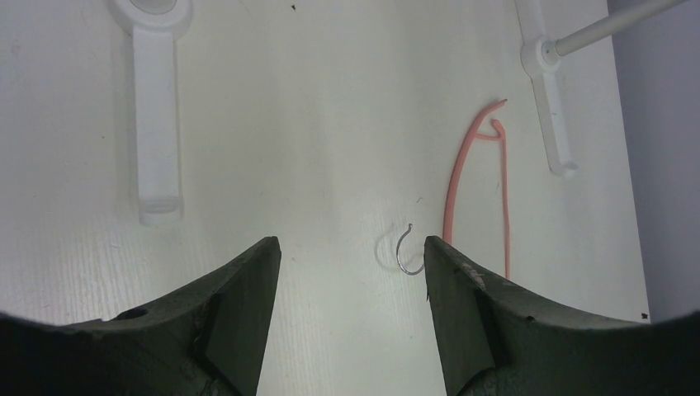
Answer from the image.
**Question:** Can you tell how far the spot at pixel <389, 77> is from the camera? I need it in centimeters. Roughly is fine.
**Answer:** 42 centimeters

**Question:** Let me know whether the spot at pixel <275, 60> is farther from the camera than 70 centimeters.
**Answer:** nope

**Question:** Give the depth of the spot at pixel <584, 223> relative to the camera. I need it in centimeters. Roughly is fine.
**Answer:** 58 centimeters

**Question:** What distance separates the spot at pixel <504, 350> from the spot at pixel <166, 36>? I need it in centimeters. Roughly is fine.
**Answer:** 33 centimeters

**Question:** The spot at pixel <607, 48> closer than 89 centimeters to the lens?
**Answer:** yep

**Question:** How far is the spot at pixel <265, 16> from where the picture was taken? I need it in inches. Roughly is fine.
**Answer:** 14 inches

